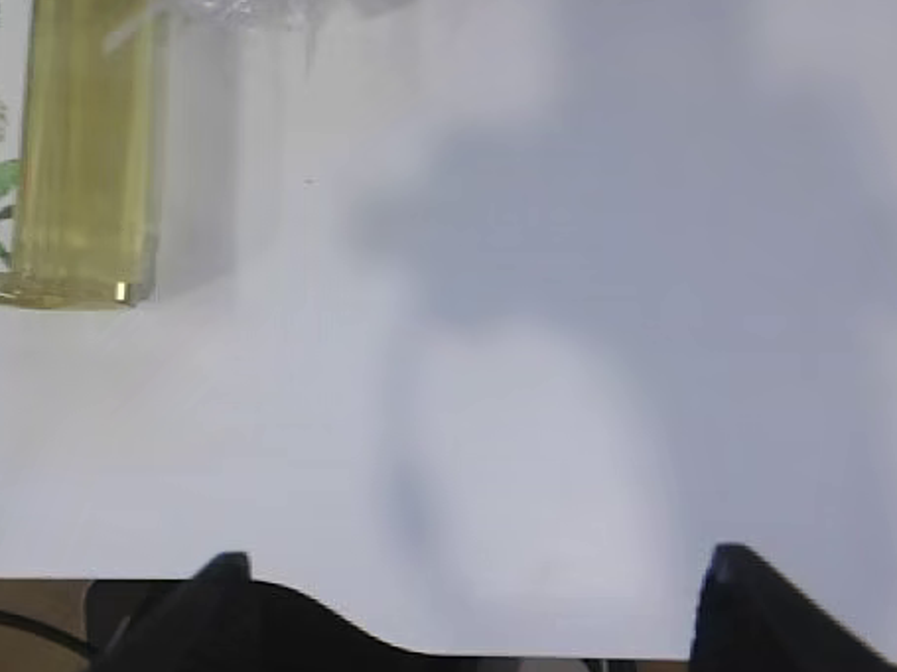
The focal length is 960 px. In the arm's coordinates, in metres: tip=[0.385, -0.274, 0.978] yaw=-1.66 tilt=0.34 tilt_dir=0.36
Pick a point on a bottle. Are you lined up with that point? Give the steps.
Bottle: at (24, 164)
Going straight down, the gripper lands at: (548, 378)
Offset right in the image ≈ -0.140 m
Offset up in the image ≈ 0.063 m
Image right, in the arm's axes = (cos(yaw), sin(yaw)) = (cos(-1.66), sin(-1.66)) = (-0.089, -0.996)
Image up, in the arm's axes = (-sin(yaw), cos(yaw)) = (0.996, -0.089)
Move = offset right × image right + offset up × image up = -0.140 × (-0.089, -0.996) + 0.063 × (0.996, -0.089) = (0.075, 0.134) m
Goal = tip + move = (0.385, -0.274) + (0.075, 0.134) = (0.460, -0.140) m
Length of the move = √(0.075² + 0.134²) = 0.154 m
Lined up (within 0.02 m)? 0.154 ≥ 0.02, so no
